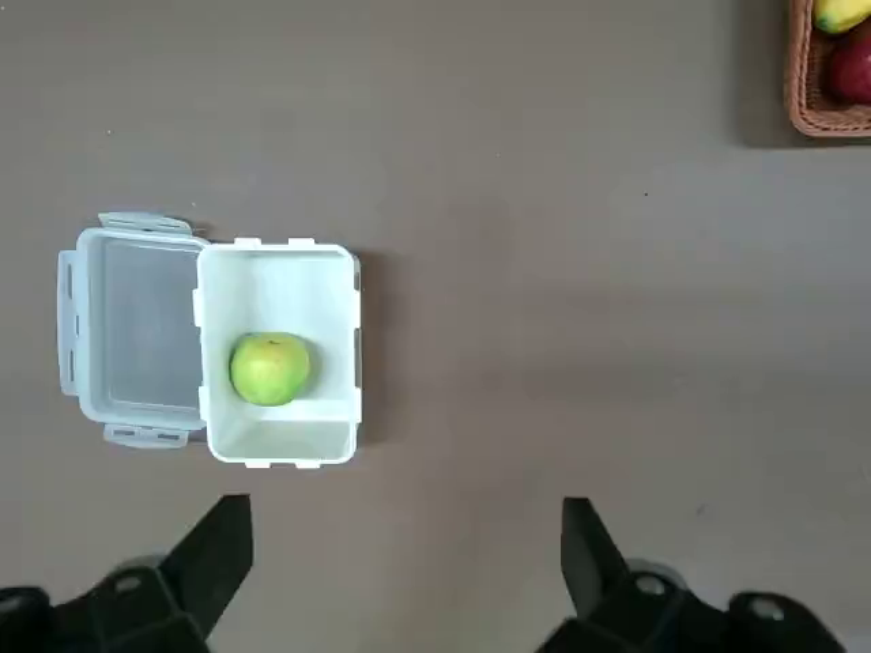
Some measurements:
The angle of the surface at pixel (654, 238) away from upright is 90 deg.
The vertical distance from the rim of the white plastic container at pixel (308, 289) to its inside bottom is 10.1 centimeters.
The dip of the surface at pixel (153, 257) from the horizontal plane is 4 deg.
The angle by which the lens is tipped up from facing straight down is 7 deg.
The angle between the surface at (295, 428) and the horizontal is 81 deg.
